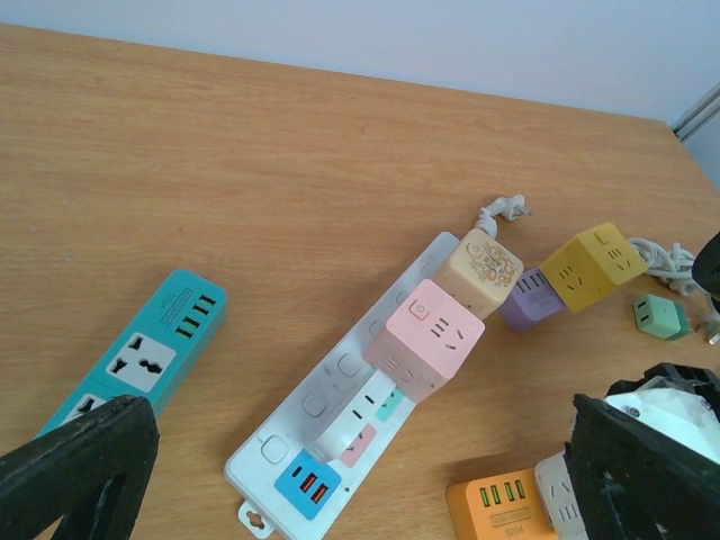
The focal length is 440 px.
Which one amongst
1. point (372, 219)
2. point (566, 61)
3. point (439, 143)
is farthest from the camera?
point (566, 61)

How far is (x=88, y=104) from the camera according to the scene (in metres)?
0.449

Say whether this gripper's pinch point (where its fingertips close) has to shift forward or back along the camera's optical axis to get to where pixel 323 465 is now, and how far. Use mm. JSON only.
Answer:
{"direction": "forward", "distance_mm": 204}

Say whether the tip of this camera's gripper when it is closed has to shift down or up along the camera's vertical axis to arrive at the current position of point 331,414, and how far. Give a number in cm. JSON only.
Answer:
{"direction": "down", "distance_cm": 6.4}

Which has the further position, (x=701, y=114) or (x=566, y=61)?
(x=701, y=114)

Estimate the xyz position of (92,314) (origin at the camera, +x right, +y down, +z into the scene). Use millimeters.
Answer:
(-205, 37, 339)

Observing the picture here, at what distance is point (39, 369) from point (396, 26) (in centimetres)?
53.2

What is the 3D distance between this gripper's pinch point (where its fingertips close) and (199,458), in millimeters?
260

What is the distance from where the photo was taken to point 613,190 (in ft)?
2.056

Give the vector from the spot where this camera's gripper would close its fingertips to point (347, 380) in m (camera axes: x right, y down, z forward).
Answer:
(-0.008, 0.053, 0.241)

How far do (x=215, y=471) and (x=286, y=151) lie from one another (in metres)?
0.329

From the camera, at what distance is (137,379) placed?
29.6 centimetres

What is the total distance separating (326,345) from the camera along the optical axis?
37.9 centimetres

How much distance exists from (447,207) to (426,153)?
0.283 feet

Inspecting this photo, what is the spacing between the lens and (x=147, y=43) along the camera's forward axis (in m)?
0.525

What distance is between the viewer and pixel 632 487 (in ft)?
0.238

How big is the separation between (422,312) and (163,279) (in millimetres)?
218

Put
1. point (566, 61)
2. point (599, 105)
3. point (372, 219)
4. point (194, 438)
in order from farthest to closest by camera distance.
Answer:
point (599, 105) → point (566, 61) → point (372, 219) → point (194, 438)

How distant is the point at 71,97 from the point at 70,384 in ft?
1.001

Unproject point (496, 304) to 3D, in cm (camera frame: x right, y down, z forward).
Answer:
(11.1, 3.0, 34.7)

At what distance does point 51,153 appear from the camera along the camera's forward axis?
1.332ft

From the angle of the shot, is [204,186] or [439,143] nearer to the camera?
[204,186]

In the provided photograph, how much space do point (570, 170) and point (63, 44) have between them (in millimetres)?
654

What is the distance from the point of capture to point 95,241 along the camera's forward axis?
1.220ft

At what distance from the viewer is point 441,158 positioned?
0.559 metres

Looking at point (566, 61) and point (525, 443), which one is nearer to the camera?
point (525, 443)

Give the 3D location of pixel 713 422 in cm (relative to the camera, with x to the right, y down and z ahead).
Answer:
(18.7, 8.2, 22.8)
